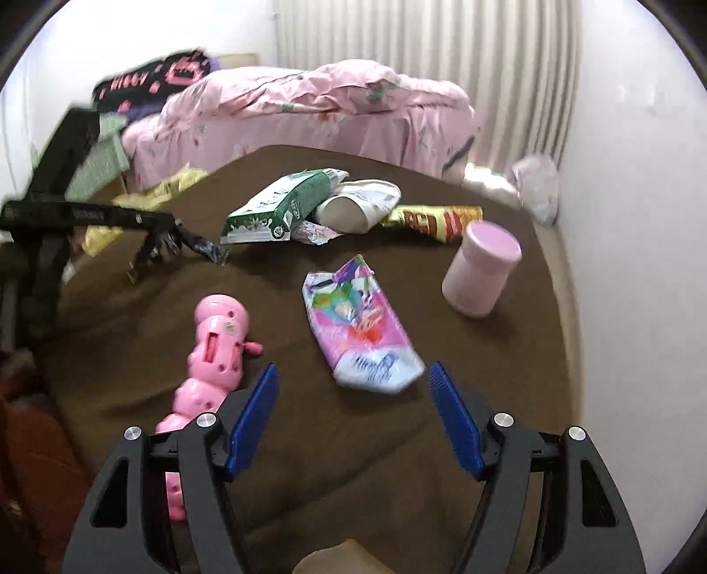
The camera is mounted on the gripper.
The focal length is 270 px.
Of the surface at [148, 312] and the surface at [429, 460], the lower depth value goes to the surface at [429, 460].
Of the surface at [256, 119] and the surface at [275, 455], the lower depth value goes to the surface at [275, 455].
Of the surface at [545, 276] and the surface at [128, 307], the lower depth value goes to the surface at [128, 307].
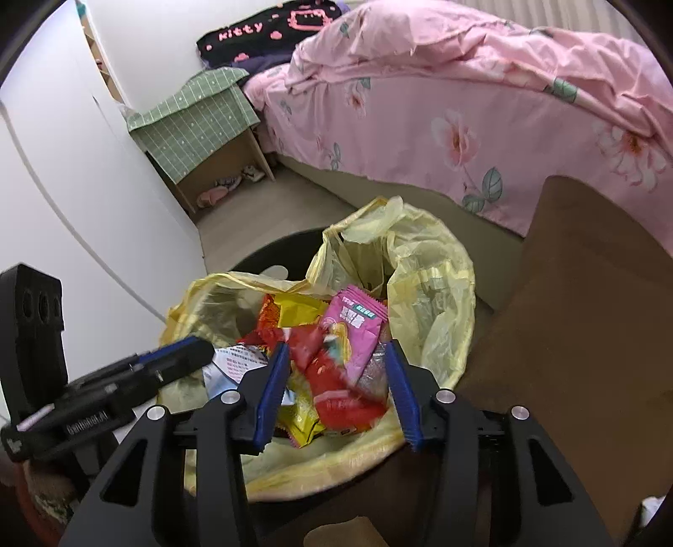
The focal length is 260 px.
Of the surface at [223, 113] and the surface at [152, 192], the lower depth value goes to the surface at [152, 192].
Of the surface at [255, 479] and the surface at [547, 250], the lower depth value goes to the surface at [255, 479].
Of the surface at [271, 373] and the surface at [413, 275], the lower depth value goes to the surface at [271, 373].
